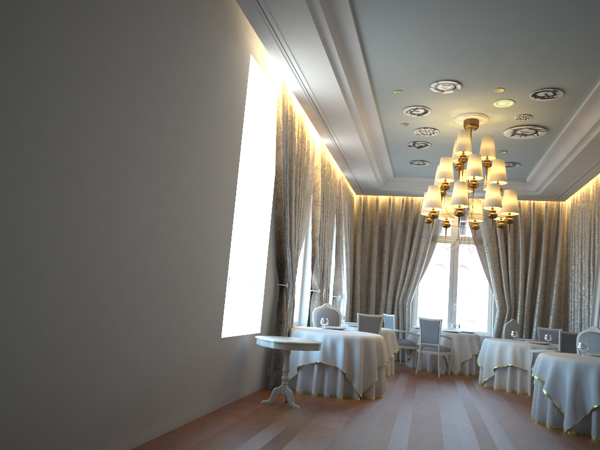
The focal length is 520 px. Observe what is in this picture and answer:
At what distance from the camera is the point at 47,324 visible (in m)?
3.06

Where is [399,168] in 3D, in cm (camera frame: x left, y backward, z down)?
(-221, -1156, -126)

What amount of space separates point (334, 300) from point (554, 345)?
480cm

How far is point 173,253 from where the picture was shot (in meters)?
4.51

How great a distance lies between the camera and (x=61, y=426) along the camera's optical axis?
322 cm

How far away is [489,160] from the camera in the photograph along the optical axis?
26.5 feet

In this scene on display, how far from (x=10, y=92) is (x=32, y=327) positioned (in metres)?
1.29

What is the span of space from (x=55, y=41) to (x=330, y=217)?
24.9 feet

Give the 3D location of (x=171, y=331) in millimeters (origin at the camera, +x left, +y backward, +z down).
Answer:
(1121, -4549, 931)

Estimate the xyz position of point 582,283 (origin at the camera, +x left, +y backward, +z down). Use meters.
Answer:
(-5.89, -10.83, 1.22)

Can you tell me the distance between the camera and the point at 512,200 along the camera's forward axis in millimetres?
7663

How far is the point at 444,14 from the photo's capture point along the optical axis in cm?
544

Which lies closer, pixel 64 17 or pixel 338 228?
pixel 64 17

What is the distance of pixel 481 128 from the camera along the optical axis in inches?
341

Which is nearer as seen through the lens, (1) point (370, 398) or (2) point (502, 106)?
(1) point (370, 398)

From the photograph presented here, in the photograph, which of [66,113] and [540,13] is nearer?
[66,113]

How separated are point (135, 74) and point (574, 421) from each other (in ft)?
19.1

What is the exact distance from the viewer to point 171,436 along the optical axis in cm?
444

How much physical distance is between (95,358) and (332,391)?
4.15m

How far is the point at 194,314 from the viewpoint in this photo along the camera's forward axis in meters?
4.98

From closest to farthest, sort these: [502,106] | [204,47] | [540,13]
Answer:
[204,47], [540,13], [502,106]

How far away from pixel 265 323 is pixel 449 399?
2.93 meters

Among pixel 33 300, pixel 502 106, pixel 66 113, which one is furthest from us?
pixel 502 106
